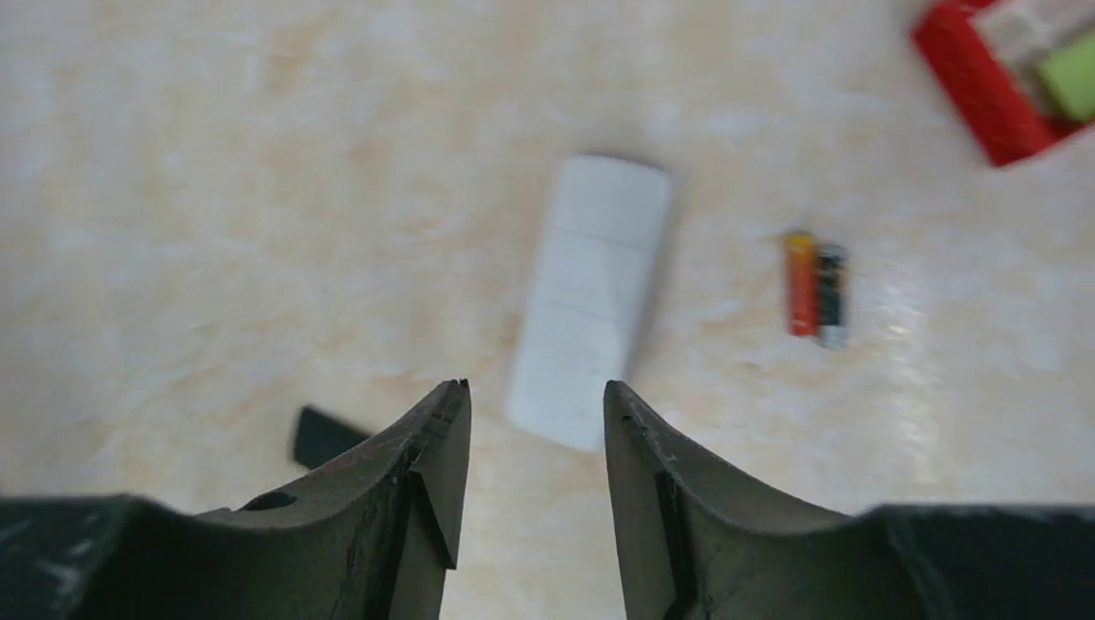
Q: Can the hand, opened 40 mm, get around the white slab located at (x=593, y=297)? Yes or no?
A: No
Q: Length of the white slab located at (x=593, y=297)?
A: 13 cm
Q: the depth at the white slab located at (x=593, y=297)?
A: 25 cm
